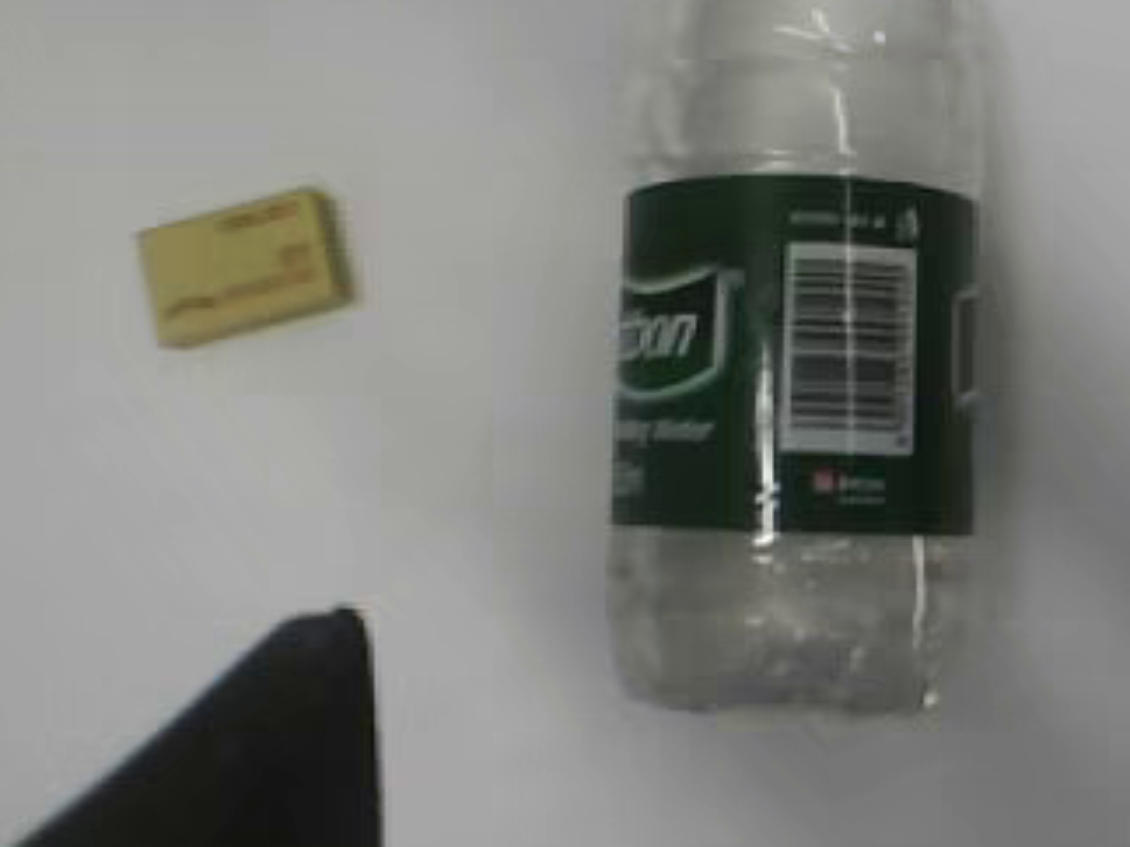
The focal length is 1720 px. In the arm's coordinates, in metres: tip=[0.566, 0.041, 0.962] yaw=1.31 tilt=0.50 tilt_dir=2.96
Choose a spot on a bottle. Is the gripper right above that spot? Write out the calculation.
Bottle: pixel (792, 547)
Spot straight below the gripper: (778, 607)
Offset right in the image ≈ 0.002 m
Offset up in the image ≈ 0.009 m
Image right, in the arm's axes = (cos(yaw), sin(yaw)) = (cos(1.31), sin(1.31)) = (0.258, 0.966)
Image up, in the arm's axes = (-sin(yaw), cos(yaw)) = (-0.966, 0.258)
Move = offset right × image right + offset up × image up = 0.002 × (0.258, 0.966) + 0.009 × (-0.966, 0.258) = (-0.008, 0.004) m
New position = tip + move = (0.566, 0.041) + (-0.008, 0.004) = (0.558, 0.045) m
Distance to move = √((-0.008)² + 0.004²) = 0.009 m
Lined up (within 0.02 m)? 0.009 < 0.02, so yes
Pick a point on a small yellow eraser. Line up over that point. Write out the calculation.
Small yellow eraser: pixel (246, 267)
Spot straight below the gripper: (778, 607)
Offset right in the image ≈ -0.095 m
Offset up in the image ≈ 0.056 m
Image right, in the arm's axes = (cos(yaw), sin(yaw)) = (cos(1.31), sin(1.31)) = (0.258, 0.966)
Image up, in the arm's axes = (-sin(yaw), cos(yaw)) = (-0.966, 0.258)
Move = offset right × image right + offset up × image up = -0.095 × (0.258, 0.966) + 0.056 × (-0.966, 0.258) = (-0.079, -0.077) m
New position = tip + move = (0.566, 0.041) + (-0.079, -0.077) = (0.487, -0.036) m
Distance to move = √((-0.079)² + (-0.077)²) = 0.110 m
Lined up before moving (within 0.02 m)? 0.110 ≥ 0.02, so no
